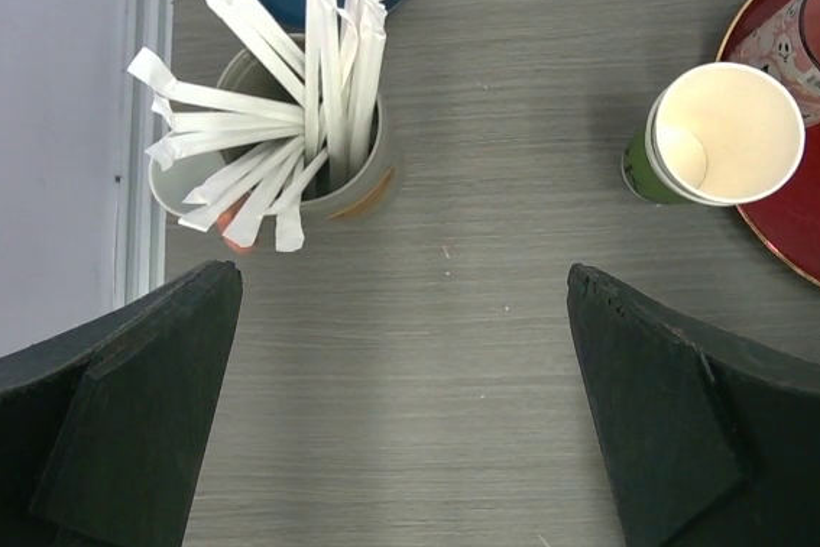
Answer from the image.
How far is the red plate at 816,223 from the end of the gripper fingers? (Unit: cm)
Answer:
44
